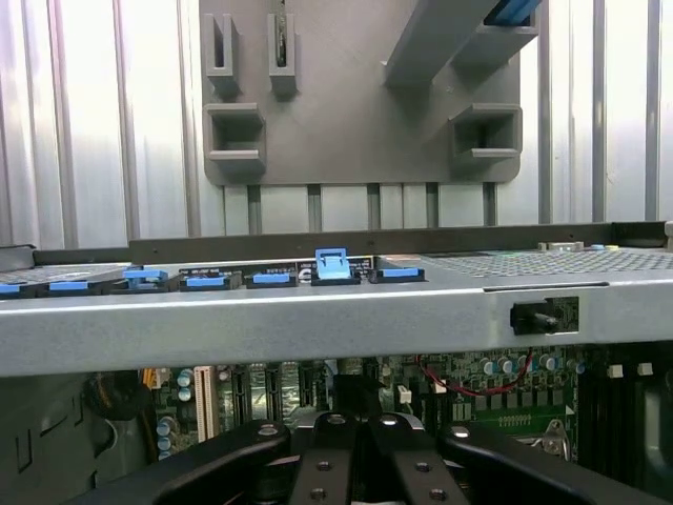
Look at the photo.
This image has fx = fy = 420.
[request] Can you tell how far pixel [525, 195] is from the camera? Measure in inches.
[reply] 11.2 inches
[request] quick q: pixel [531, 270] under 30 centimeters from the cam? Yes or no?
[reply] yes
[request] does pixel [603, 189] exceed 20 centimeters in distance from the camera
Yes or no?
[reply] yes
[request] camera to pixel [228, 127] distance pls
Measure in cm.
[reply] 24.3 centimeters
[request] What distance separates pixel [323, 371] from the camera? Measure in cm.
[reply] 26.1 centimeters
